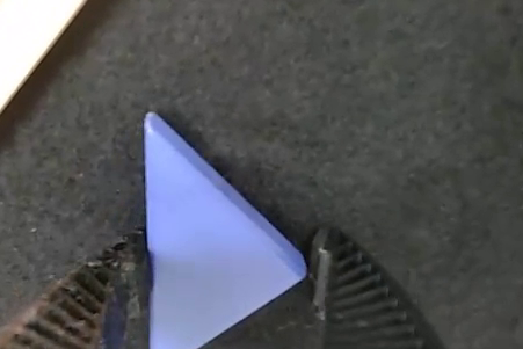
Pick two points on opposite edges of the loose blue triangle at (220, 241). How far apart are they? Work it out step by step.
Real span ≈ 3.0 cm
Edges: (147, 244), (286, 240)
Span in the image = √((286 - 147)² + (244 - 240)²) = 139 px
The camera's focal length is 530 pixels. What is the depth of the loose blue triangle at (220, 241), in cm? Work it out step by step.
Depth = focal length · real span / span in the image = 530 · 3.0 / 139 = 11.4 cm
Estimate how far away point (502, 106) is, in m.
0.10
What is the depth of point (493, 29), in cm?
9.6
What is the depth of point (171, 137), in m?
0.10
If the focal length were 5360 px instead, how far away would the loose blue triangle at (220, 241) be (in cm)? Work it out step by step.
Depth = focal length · real span / span in the image = 5360 · 3.0 / 139 = 115.7 cm
